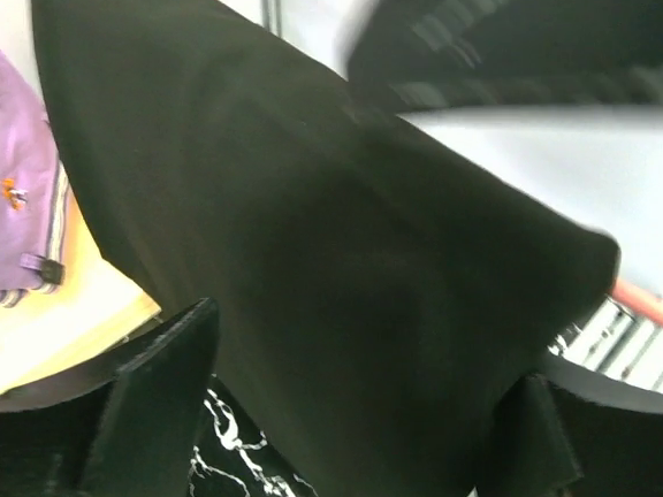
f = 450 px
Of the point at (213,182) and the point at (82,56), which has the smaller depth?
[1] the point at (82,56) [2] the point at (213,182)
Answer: 2
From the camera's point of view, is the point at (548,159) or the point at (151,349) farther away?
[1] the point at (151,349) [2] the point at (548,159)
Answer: 2
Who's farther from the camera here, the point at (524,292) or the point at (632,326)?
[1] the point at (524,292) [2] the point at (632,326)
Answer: 2
